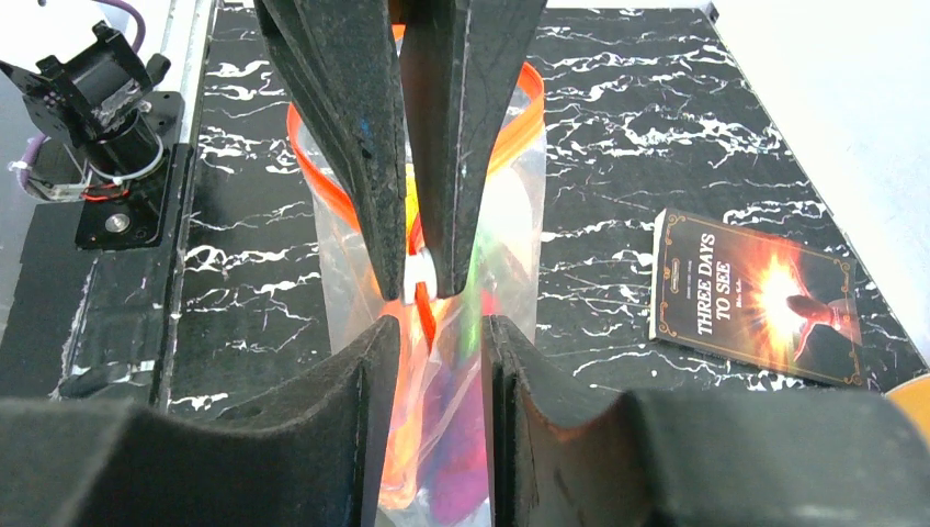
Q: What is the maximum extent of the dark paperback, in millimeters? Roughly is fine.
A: about 213 mm
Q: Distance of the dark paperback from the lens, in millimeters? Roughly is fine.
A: about 471 mm
